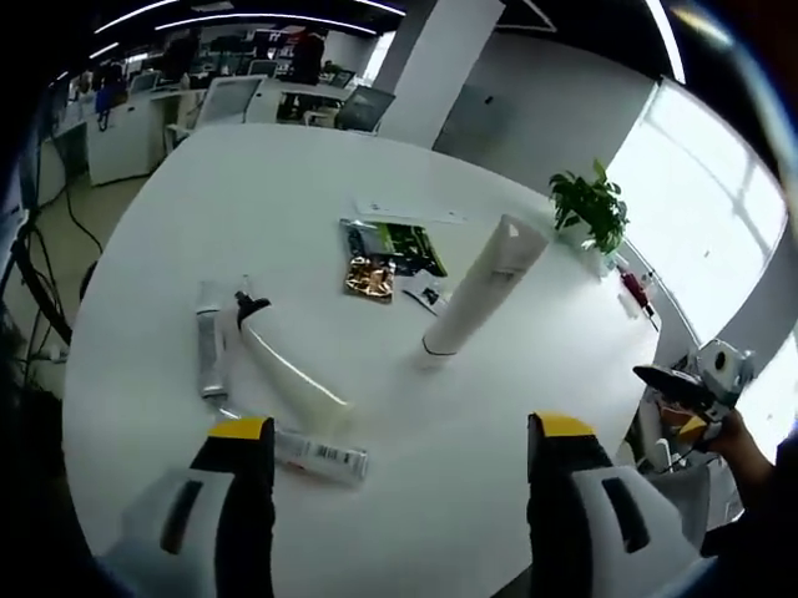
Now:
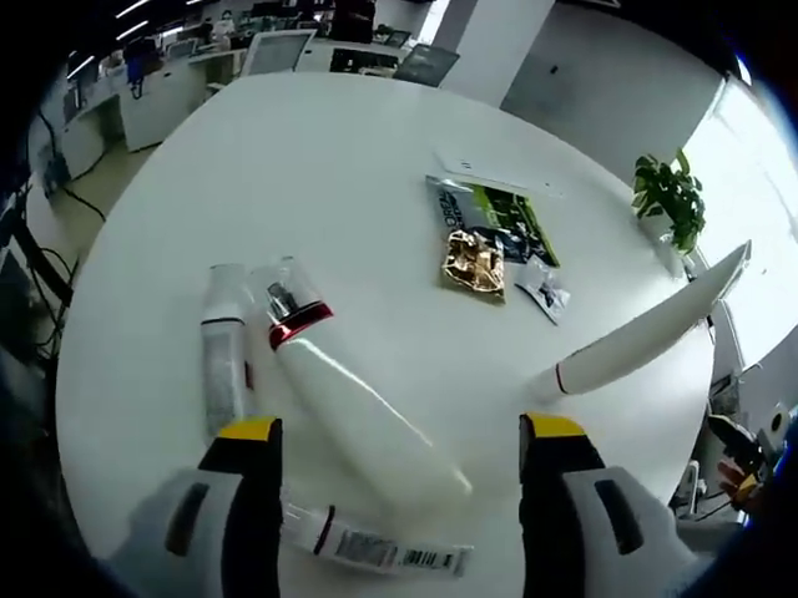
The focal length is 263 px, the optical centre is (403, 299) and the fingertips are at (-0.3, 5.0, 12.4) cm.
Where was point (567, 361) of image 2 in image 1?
[429, 332]
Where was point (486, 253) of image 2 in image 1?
[380, 271]
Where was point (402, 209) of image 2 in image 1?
[321, 245]
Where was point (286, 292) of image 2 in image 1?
[245, 296]
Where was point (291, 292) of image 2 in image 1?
[249, 293]
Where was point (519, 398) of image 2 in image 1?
[404, 363]
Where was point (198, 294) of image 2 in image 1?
[190, 299]
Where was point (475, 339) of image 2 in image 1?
[368, 325]
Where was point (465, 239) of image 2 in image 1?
[363, 263]
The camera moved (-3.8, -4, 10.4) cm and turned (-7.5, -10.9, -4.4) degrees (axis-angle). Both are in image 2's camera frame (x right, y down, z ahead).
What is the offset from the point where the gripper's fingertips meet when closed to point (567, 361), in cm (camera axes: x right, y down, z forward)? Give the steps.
Match in image 1: (429, 332)
Lens distortion: too large to triangulate
Depth by eye ≈ 14.8 cm
Right of the camera ≈ 11.0 cm
Down from the camera ≈ 4.2 cm
From the fingertips = (right, down, depth) - fingertips = (11.0, 4.2, 14.8) - (-0.3, 5.0, 12.4) = (11.3, -0.8, 2.4) cm
If I closed now, would that point be between the fingertips? no
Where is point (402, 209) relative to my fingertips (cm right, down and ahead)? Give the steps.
Match in image 1: (321, 245)
Lens distortion: too large to triangulate
Depth by eye ≈ 24.6 cm
Right of the camera ≈ -0.2 cm
Down from the camera ≈ -8.7 cm
From the fingertips = (right, down, depth) - fingertips = (-0.2, -8.7, 24.6) - (-0.3, 5.0, 12.4) = (0.1, -13.7, 12.2) cm
If I closed now, would that point be between the fingertips? no
